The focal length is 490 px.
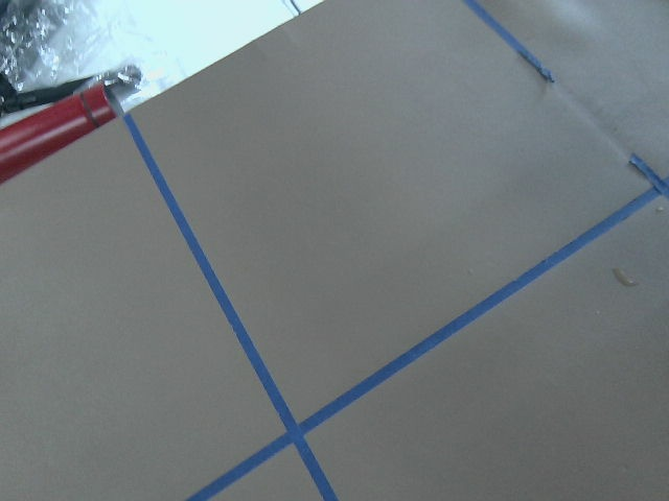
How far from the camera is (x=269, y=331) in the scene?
17.63 inches

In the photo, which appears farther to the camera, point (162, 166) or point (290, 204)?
point (162, 166)

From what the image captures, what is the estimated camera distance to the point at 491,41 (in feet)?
1.760

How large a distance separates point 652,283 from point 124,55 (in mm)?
740

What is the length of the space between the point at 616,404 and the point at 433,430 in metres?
0.149

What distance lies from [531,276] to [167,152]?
0.394 metres

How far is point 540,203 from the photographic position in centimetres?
46.2

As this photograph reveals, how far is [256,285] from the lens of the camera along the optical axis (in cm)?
46.6

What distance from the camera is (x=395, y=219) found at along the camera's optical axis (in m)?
0.474

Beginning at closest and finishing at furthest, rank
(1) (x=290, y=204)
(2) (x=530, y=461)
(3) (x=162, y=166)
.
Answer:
(2) (x=530, y=461) → (1) (x=290, y=204) → (3) (x=162, y=166)

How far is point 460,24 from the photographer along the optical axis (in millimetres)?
550

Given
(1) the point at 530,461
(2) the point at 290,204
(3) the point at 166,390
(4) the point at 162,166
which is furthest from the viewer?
(4) the point at 162,166

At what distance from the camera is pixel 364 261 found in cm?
46.2

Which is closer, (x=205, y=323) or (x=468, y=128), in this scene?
(x=205, y=323)

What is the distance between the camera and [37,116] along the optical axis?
628 mm

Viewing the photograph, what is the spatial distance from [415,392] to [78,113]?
1.776ft

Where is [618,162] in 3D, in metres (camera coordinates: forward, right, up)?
(0.468, 0.273, 0.088)

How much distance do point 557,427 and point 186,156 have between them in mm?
442

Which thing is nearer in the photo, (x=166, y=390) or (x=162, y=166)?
(x=166, y=390)

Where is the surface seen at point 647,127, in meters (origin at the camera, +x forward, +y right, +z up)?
(0.478, 0.308, 0.124)

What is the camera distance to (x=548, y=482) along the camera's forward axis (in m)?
0.378

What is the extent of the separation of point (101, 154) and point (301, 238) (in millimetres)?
254

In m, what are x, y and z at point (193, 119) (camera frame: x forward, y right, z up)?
(0.544, -0.158, 0.150)
